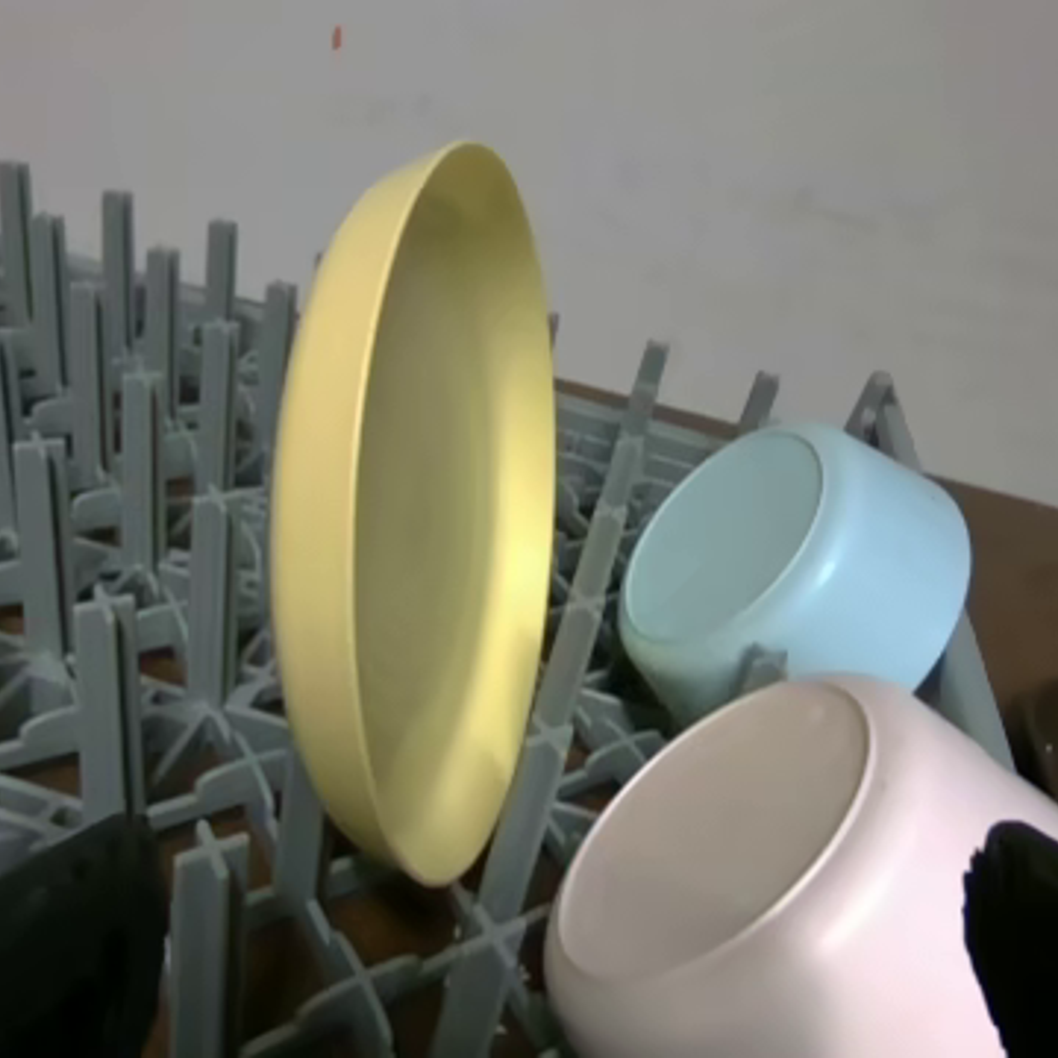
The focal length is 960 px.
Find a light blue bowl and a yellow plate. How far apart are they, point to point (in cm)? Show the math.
Light blue bowl: pixel (803, 548), depth ≈ 27.5 cm
Yellow plate: pixel (418, 436), depth ≈ 26.9 cm
Gap across the image ≈ 11.4 cm
Depth gap = 27.5 - 26.9 = 0.6 cm
Distance = √(gap across the image² + depth gap²) = √(11.4² + 0.6²) = 11.4 cm
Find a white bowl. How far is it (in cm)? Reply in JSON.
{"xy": [756, 915], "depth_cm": 16.9}
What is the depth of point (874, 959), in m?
0.16
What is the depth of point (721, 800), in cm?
20.7
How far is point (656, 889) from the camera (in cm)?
19.6
